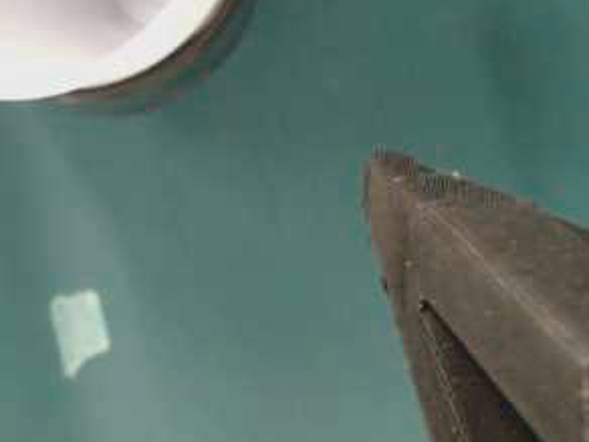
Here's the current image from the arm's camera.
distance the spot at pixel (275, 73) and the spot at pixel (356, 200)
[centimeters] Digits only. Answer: 3.6
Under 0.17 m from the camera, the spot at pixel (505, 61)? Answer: no
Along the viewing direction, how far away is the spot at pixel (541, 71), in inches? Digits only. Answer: 12.5
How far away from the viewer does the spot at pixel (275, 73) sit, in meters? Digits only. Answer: 0.314
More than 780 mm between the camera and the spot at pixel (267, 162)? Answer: no
